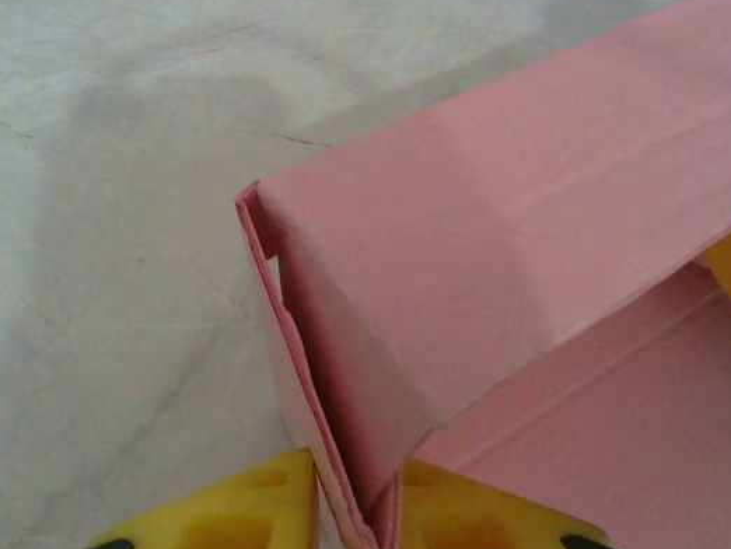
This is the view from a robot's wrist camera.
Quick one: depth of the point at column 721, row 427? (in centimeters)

about 17.8 cm

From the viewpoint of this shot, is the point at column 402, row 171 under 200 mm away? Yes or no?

yes

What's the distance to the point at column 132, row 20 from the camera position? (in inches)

about 8.1 in

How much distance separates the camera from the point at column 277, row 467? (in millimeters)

about 82 mm

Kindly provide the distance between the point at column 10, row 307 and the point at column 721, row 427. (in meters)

about 0.221 m

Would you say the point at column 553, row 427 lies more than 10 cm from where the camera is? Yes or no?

yes

